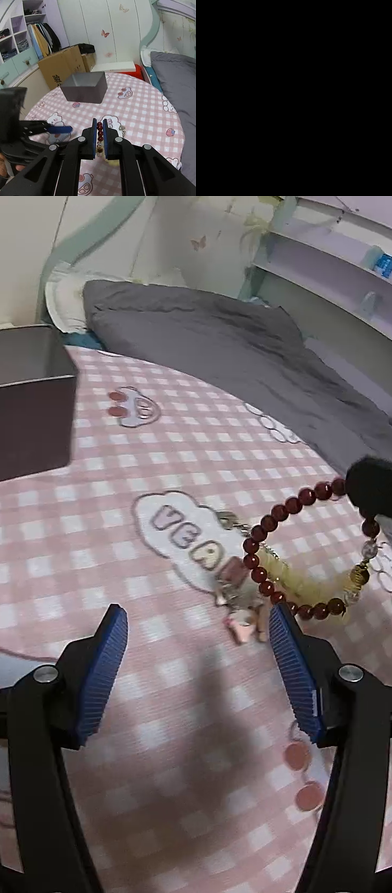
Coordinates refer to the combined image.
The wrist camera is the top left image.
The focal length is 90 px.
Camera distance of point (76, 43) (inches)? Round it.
Around 52 in.
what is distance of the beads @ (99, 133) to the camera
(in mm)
The depth is 118 mm.
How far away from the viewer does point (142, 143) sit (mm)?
Roughly 169 mm from the viewpoint.
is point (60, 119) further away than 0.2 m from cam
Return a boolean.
True
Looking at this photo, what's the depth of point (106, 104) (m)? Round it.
Depth: 0.29 m.
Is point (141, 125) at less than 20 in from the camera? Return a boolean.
True
